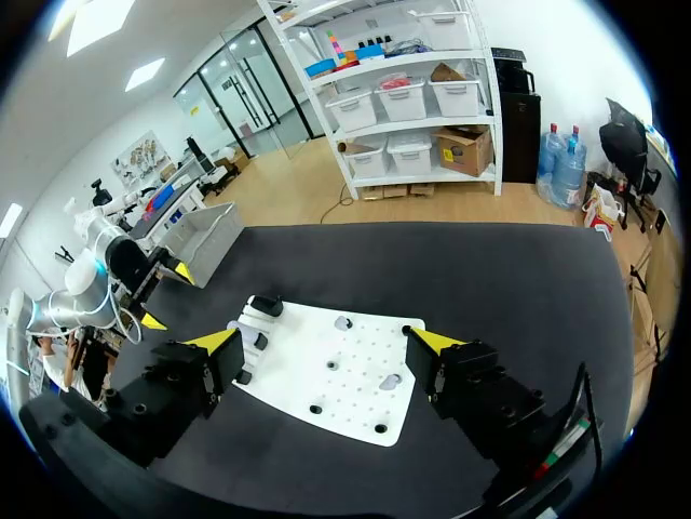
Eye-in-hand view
**What depth would a depth sensor at the camera report for the spot at (147, 176) in m?**
3.260 m

**Depth reading at the spot at (323, 349) in m?**
0.280 m

**Which is nearer to us in this shot, the spot at (346, 364) or the spot at (152, 142)?**
the spot at (346, 364)

**In this image, is the spot at (523, 266) over 0.48 m away from the camera? Write 1 for yes and 0 for no.**
0

**Is the spot at (211, 83) or is the spot at (448, 372) the farther one from the camera?**
the spot at (211, 83)

